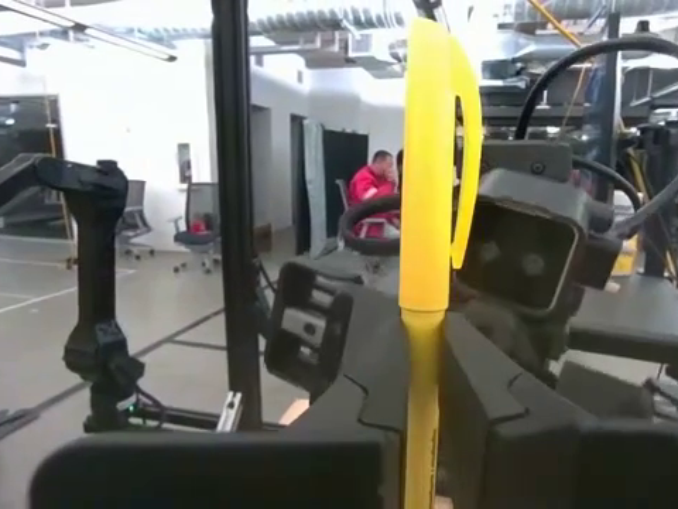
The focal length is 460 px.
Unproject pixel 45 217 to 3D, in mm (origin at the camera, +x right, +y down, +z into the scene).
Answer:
(-3498, -448, 5720)

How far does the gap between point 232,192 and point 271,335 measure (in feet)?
1.333

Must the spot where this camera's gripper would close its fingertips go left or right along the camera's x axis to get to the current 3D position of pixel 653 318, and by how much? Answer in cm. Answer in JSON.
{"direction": "right", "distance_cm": 57.3}

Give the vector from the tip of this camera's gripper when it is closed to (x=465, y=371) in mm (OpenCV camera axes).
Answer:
(2, 0, -35)

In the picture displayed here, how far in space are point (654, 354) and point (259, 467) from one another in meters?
0.920

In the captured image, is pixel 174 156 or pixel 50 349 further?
pixel 174 156

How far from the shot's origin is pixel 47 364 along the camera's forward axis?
2860 mm

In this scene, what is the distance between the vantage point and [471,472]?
6.8 cm

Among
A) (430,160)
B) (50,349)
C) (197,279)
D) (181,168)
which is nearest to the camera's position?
(430,160)

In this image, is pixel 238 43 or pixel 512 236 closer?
pixel 512 236

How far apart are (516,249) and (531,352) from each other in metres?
0.040

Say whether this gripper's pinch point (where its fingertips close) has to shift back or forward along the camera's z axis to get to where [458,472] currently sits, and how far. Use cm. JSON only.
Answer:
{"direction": "back", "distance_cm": 3.3}

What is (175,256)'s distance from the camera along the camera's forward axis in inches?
222.45

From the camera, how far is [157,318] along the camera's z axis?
3647 mm

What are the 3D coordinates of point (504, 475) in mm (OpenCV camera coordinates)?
(21, 28, 55)

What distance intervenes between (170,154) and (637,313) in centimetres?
521.8

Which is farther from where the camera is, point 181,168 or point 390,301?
point 181,168

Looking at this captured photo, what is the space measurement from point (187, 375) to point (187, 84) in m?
3.596

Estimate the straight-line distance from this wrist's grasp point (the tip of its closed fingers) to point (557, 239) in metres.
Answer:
0.090

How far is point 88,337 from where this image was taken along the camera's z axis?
69.9 centimetres

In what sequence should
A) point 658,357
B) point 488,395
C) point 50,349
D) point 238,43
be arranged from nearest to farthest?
1. point 488,395
2. point 238,43
3. point 658,357
4. point 50,349

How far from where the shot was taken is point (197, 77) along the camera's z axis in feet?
16.747

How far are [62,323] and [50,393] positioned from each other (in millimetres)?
1211

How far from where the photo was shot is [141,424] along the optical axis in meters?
0.740

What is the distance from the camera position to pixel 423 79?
93mm

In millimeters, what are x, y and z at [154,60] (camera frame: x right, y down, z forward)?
(-1969, -2090, 5058)

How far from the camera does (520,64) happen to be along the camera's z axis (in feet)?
15.530
